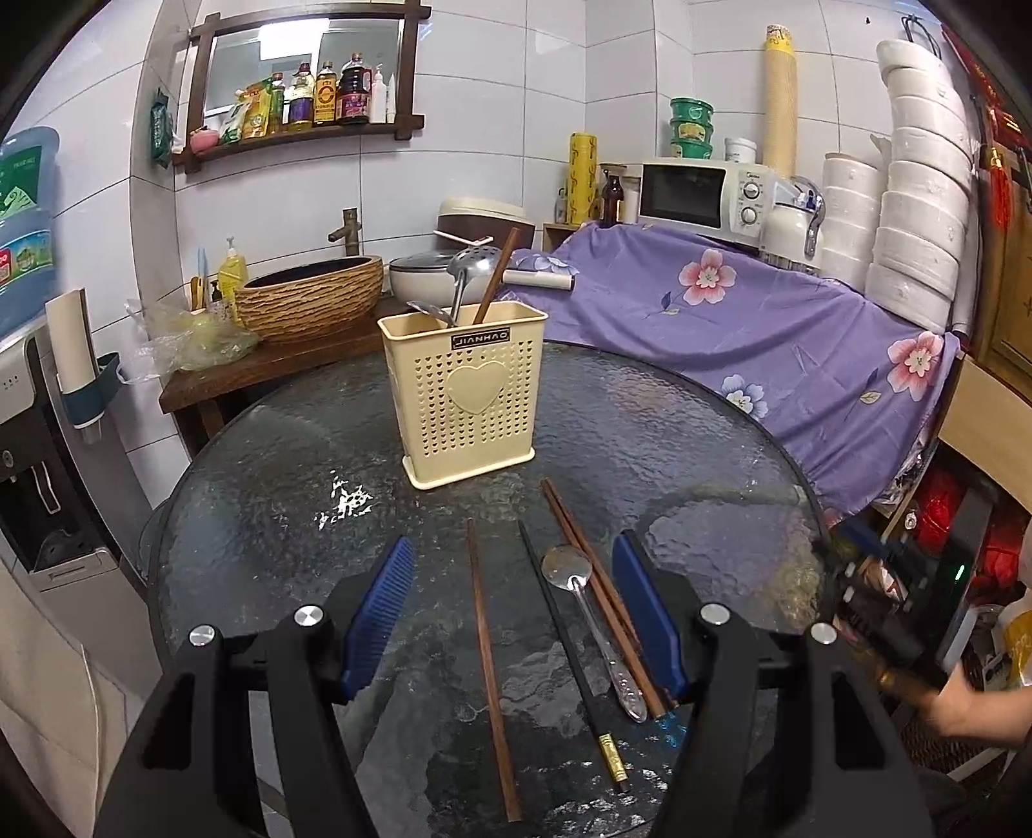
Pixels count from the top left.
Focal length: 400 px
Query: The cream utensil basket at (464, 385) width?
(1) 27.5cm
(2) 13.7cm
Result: (2)
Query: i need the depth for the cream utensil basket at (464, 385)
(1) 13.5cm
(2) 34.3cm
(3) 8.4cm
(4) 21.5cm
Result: (2)
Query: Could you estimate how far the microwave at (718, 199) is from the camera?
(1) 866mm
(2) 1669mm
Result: (1)
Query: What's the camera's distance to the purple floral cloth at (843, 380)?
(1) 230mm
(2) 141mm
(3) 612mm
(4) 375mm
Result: (3)
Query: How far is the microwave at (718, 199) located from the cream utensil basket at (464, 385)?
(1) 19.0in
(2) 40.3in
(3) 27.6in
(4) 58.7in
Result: (2)
